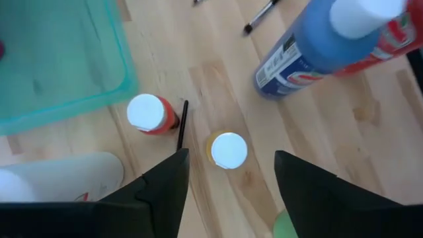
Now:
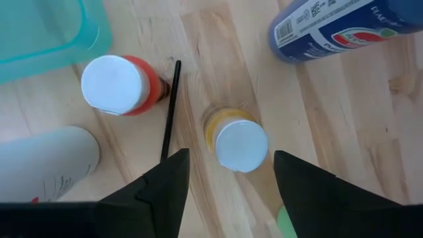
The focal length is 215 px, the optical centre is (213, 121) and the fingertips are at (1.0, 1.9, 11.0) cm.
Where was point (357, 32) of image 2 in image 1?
[300, 75]
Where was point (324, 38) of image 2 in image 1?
[284, 79]
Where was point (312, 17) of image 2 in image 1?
[274, 66]
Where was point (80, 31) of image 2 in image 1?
[124, 80]
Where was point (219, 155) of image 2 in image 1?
[214, 158]
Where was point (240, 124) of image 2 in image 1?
[229, 134]
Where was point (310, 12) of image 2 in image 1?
[273, 63]
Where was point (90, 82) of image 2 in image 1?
[133, 110]
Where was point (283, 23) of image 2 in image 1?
[260, 71]
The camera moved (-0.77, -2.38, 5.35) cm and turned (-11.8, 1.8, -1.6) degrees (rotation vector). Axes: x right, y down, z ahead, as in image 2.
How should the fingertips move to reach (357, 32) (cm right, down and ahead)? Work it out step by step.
Match in image 1: (300, 75)
Lens distortion: small
Without the rotation = (300, 75) rotated by (11.8, -1.8, 1.6) degrees = (300, 29)
Disparity in x = 300 - 357 = -57 px
Pixels from centre = 300 - 213 = 87 px
Depth = (focal length × move right - pixels from centre × move ahead) / disparity = (215 × (-0.77) - 87 × 5.35) / (-57) = (-165.55 - 465.45) / (-57) = -631 / (-57) = 11.1 cm
Right of the camera ≈ 7.6 cm
Down from the camera ≈ -4.6 cm
Offset = (right, down, depth) - fingertips = (7.6, -4.6, 11.1) - (1.0, 1.9, 11.0) = (6.6, -6.5, 0.1) cm
Would the fingertips close on that exact spot? no
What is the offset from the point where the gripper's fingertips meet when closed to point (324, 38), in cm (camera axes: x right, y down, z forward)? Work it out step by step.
Match in image 1: (284, 79)
Lens distortion: small
Without the rotation = (284, 79) rotated by (11.8, -1.8, 1.6) degrees = (283, 33)
Disparity in x = 283 - 324 = -41 px
Pixels from centre = 283 - 213 = 70 px
Depth = (focal length × move right - pixels from centre × move ahead) / disparity = (215 × (-0.77) - 70 × 5.35) / (-41) = (-165.55 - 374.5) / (-41) = -540.05 / (-41) = 13.2 cm
Right of the camera = (x - centre x) × depth / focal length = (324 - 213) × 13.2 / 215 = 6.8 cm
Down from the camera = (y - centre y) × depth / focal length = (38 - 121) × 13.2 / 215 = -5.1 cm
Offset = (right, down, depth) - fingertips = (6.8, -5.1, 13.2) - (1.0, 1.9, 11.0) = (5.8, -7.0, 2.2) cm
Would the fingertips close on that exact spot? no
